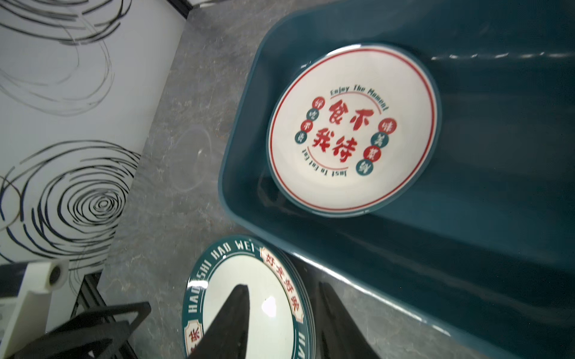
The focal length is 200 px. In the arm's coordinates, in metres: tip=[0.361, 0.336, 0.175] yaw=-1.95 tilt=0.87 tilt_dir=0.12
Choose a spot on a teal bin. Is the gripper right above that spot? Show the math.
Teal bin: at (464, 252)
Going straight down, the gripper lands at: (329, 268)
Error right in the picture ≈ 0.105 m
Error up in the picture ≈ 0.010 m
Picture right, in the arm's axes = (cos(yaw), sin(yaw)) = (cos(-1.95), sin(-1.95)) = (-0.370, -0.929)
Picture up, in the arm's axes = (-sin(yaw), cos(yaw)) = (0.929, -0.370)
Move = error right × picture right + error up × picture up = 0.105 × (-0.370, -0.929) + 0.010 × (0.929, -0.370) = (-0.030, -0.101) m
New position = tip + move = (0.361, 0.336) + (-0.030, -0.101) = (0.331, 0.235) m
Length of the move = √((-0.030)² + (-0.101)²) = 0.105 m
Lined up (within 0.02 m)? 0.105 ≥ 0.02, so no
